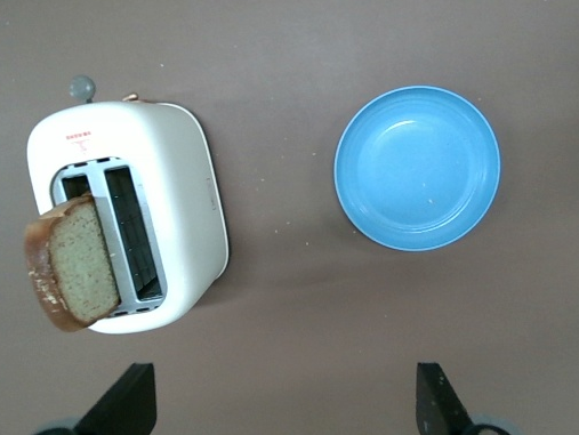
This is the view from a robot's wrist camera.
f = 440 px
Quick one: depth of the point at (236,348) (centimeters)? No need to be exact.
61 centimeters
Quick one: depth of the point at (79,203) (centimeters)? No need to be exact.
41 centimeters
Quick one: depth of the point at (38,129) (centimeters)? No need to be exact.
41 centimeters
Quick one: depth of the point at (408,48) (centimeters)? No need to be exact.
52 centimeters
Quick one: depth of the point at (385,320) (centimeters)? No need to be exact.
59 centimeters
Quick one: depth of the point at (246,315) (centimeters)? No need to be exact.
60 centimeters
